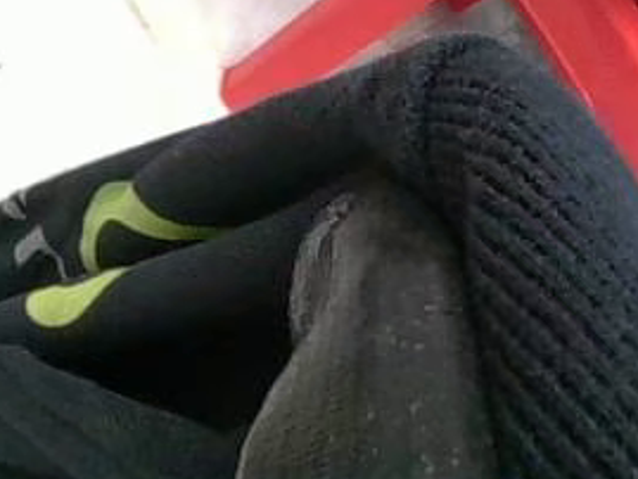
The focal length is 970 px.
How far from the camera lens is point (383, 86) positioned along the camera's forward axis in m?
0.083

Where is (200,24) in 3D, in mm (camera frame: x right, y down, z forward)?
(-118, -217, 962)

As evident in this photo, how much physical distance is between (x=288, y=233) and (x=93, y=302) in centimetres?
2.7

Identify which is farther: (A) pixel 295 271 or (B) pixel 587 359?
(A) pixel 295 271

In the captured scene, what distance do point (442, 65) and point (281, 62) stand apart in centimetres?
82.9

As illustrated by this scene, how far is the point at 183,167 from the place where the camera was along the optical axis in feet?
0.350

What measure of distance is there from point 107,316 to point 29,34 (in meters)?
0.832

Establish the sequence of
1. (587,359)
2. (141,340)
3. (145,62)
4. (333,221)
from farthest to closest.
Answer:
(145,62)
(141,340)
(333,221)
(587,359)

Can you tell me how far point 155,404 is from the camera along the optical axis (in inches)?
4.18

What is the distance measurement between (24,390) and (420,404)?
2.57 inches

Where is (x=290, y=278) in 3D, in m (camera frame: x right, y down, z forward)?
(-0.002, 0.003, 0.090)

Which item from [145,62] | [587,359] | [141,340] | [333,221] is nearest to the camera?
[587,359]

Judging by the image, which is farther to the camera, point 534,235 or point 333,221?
point 333,221

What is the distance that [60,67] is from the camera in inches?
34.89

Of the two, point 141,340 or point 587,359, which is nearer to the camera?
point 587,359

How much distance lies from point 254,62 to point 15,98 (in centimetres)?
21.9

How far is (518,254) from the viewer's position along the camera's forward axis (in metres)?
0.061

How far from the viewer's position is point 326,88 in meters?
0.096

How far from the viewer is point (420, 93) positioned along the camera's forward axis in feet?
0.252

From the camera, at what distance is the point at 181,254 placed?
0.339 feet

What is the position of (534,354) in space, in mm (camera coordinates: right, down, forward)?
(13, 7, 57)

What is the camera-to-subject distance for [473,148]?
6.9 cm
